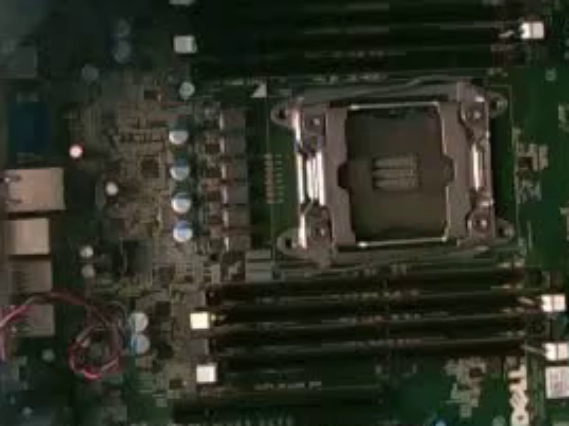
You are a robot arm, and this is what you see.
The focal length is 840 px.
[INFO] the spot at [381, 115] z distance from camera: 0.360 metres.
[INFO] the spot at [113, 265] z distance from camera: 0.352 metres.
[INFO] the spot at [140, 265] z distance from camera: 0.359 metres.
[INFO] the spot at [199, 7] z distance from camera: 0.350 metres.
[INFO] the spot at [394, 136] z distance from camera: 0.362 metres.
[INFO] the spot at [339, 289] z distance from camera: 0.363 metres.
